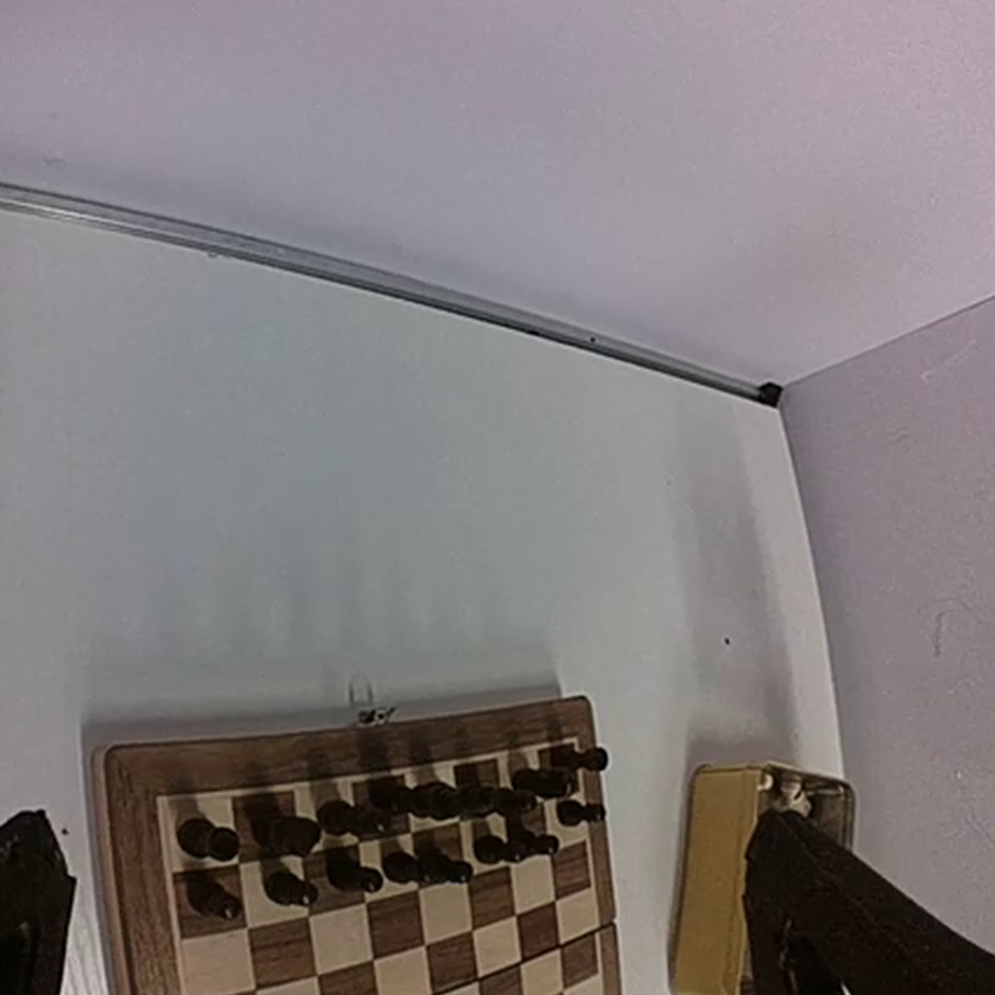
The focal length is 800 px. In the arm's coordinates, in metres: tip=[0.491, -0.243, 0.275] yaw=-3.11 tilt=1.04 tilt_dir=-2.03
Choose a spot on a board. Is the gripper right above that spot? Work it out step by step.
Board: pixel (510, 951)
Going straight down, the gripper lands at: (15, 796)
Gap right in the picture ~ 0.251 m
Gap up in the picture ~ -0.077 m
Picture right, in the arm's axes = (cos(yaw), sin(yaw)) = (cos(-3.11), sin(-3.11)) = (-1.000, -0.032)
Picture up, in the arm's axes = (-sin(yaw), cos(yaw)) = (0.032, -1.000)
Move = gap right * picture right + gap up * picture up = 0.251 * (-1.000, -0.032) + (-0.077) * (0.032, -1.000) = (-0.253, 0.069) m
Target = tip + move = (0.491, -0.243) + (-0.253, 0.069) = (0.238, -0.174) m
Length of the move = sqrt((-0.253)**2 + 0.069**2) = 0.262 m
Lined up (within 0.02 m)? 0.262 >= 0.02, so no
